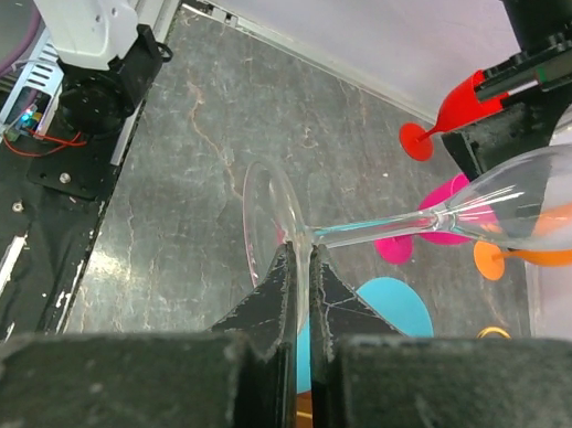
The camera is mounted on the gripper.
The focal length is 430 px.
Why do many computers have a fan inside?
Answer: The fan moves air to carry heat away from the parts so they don't overheat.
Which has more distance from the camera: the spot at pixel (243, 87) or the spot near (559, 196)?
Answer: spot at pixel (243, 87)
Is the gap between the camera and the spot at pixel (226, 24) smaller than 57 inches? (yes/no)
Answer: yes
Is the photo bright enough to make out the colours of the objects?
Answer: Yes, the scene is well lit and the colours show clearly.
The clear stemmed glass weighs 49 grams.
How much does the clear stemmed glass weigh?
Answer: 49 grams
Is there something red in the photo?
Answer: Yes, a red goblet
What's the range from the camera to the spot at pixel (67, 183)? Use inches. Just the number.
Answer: 18.6
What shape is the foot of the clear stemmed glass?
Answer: A flat round disc
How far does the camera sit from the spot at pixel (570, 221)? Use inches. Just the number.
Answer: 7.4
